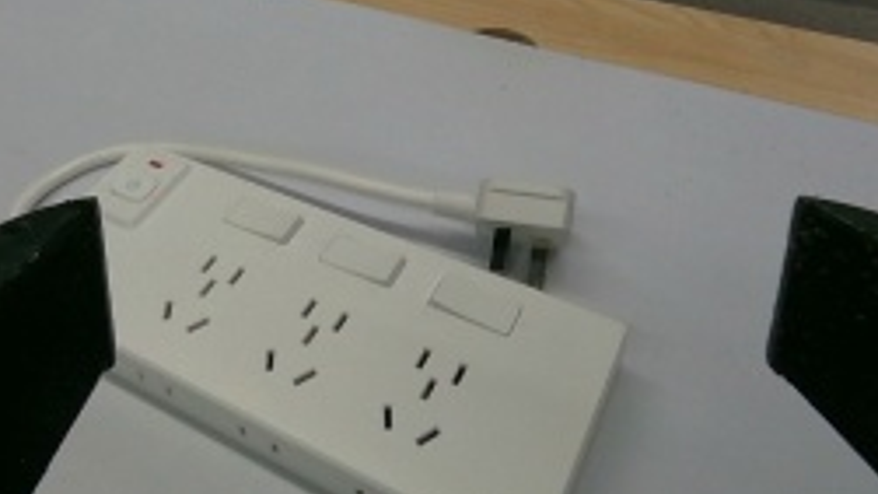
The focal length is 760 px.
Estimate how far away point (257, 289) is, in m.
0.27
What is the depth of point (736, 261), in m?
0.29
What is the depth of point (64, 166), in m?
0.35
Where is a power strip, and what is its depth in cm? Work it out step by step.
Pixel: (400, 376)
Edges: (284, 470), (376, 232)
Apparent size = sqrt((376 - 284)^2 + (470 - 232)^2) = 255 px
Real size: about 8.9 cm
Depth = focal length * real size / apparent size = 760 * 8.9 / 255 = 26.5 cm
